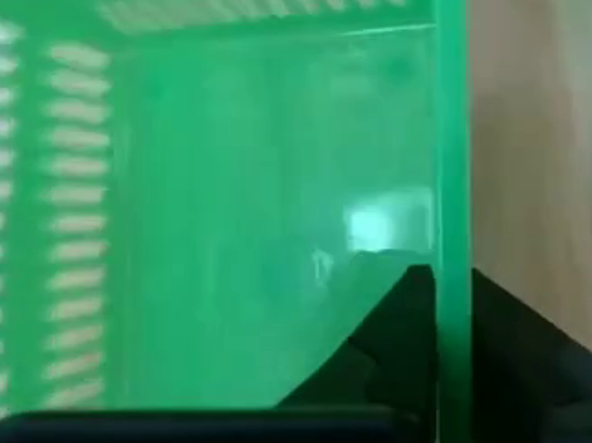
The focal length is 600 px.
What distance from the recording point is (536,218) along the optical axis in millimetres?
154

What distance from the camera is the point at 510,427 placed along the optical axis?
0.218ft

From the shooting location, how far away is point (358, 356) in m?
0.071

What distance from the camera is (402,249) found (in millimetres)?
165

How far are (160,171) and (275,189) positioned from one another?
4.1 centimetres

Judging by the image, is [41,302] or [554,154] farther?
[41,302]

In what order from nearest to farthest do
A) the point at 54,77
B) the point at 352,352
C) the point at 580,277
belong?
the point at 352,352 < the point at 580,277 < the point at 54,77

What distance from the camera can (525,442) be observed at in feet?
0.204

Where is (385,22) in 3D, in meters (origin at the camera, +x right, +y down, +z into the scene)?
(0.026, -0.057, 0.166)

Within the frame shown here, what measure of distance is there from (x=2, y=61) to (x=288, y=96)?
0.079 meters

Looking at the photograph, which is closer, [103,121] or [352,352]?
[352,352]

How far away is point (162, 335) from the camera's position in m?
0.198

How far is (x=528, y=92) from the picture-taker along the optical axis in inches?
6.23

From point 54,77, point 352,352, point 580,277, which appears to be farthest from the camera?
point 54,77

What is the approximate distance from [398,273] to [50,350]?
10.6 cm

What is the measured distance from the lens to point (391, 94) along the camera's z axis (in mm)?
166

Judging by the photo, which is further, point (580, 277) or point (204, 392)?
point (204, 392)

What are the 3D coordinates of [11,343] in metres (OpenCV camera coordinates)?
(-0.078, 0.034, 0.180)

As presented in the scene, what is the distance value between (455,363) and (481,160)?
0.095m

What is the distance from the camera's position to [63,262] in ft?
0.628

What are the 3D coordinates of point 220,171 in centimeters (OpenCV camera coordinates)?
(-2.3, -1.6, 19.0)

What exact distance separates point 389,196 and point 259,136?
0.150 feet

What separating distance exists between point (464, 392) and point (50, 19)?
16.1cm
